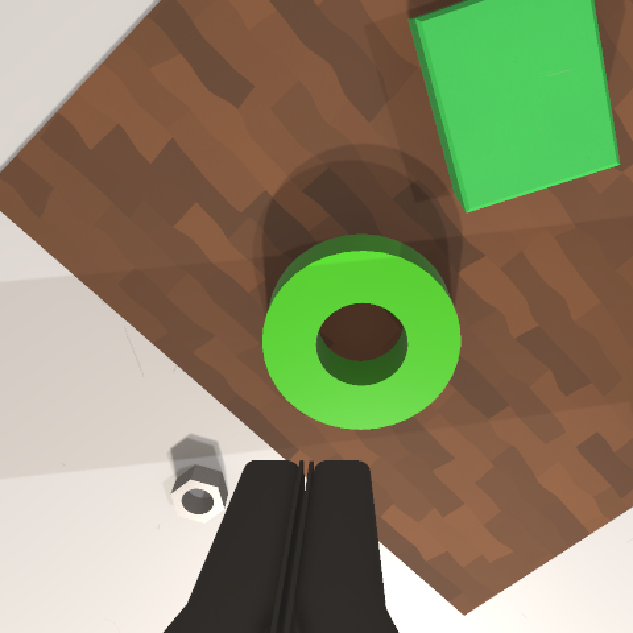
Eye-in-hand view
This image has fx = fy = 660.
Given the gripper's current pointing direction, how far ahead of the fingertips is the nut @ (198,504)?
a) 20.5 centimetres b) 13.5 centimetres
b
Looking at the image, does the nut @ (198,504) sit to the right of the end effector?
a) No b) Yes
a
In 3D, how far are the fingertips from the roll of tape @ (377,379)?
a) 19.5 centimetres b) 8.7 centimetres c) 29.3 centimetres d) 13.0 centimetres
d
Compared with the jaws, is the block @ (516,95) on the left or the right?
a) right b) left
a
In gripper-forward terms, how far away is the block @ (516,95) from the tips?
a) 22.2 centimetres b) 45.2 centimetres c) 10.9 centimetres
c
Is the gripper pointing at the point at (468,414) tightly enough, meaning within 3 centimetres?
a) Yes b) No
b
